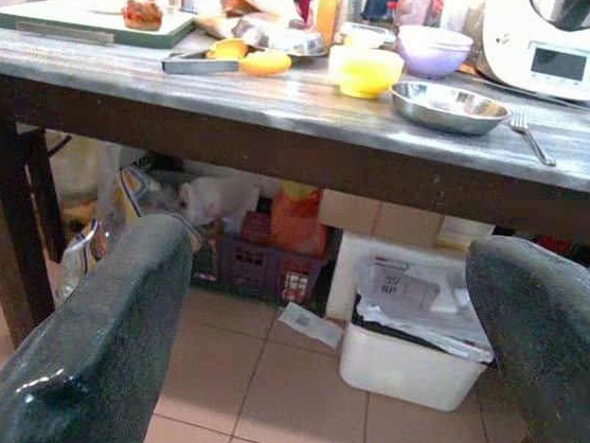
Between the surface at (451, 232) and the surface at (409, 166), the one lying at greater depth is the surface at (451, 232).
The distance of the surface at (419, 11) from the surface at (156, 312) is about 958 millimetres.
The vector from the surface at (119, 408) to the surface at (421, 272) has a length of 990 millimetres.
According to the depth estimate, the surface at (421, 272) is 998 millimetres from the camera.
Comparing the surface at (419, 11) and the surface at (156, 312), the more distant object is the surface at (419, 11).
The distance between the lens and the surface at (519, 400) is 80 millimetres.
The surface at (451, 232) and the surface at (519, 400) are 1045 millimetres apart.
